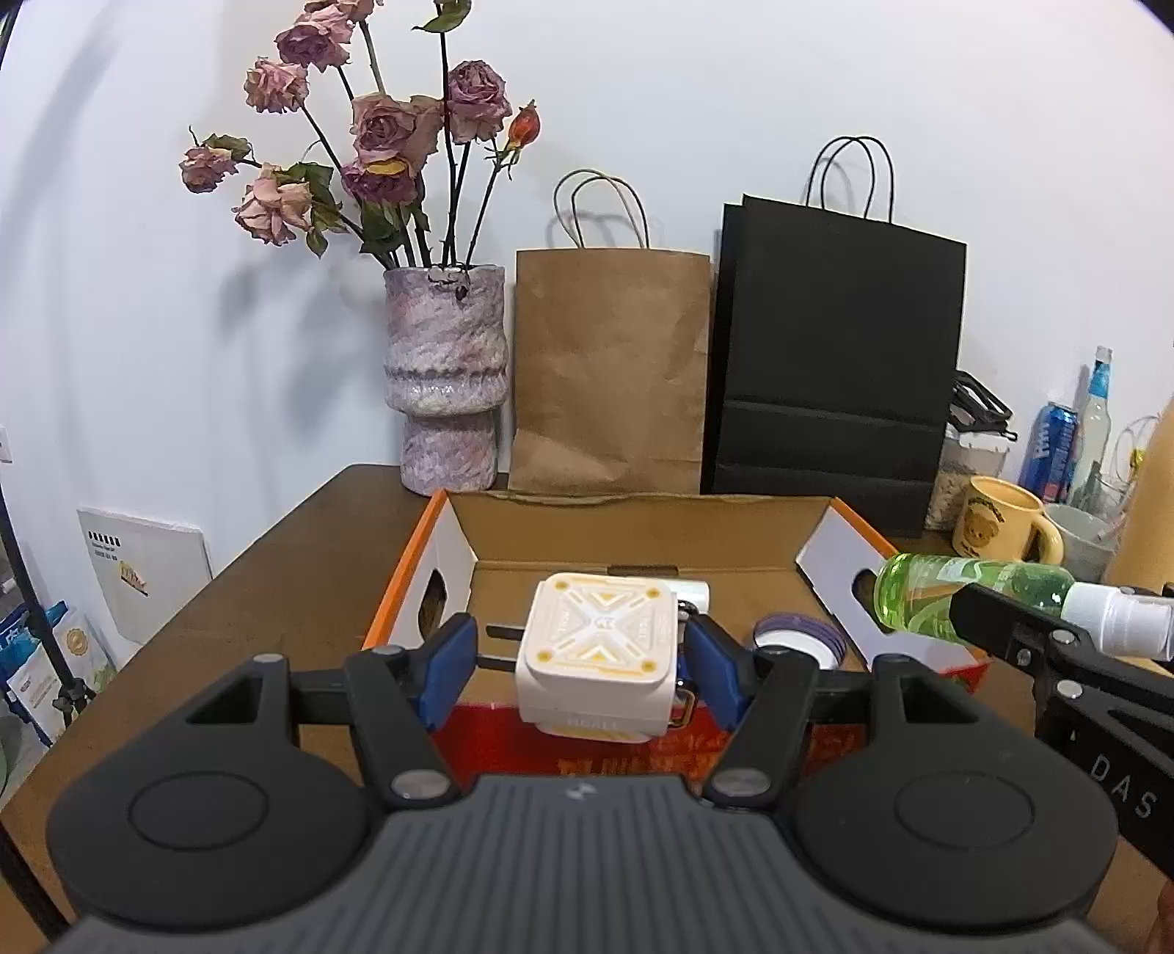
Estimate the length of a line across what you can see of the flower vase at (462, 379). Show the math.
True span: about 12.6 cm
Endpoints: (387, 381), (508, 378)
Span in the image = sqrt((508 - 387)^2 + (381 - 378)^2) = 121 px
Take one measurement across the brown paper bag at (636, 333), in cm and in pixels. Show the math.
True span: about 20.7 cm
Endpoints: (515, 329), (707, 336)
Span in the image = sqrt((707 - 515)^2 + (336 - 329)^2) = 192 px
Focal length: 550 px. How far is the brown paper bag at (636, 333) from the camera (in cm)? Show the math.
Distance = focal length * true span / span in the image = 550 * 20.7 / 192 = 59.3 cm
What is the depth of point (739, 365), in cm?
50.0
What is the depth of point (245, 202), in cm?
35.9
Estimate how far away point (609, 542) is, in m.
0.445
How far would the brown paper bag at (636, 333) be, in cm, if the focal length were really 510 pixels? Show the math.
Distance = focal length * true span / span in the image = 510 * 20.7 / 192 = 55.0 cm
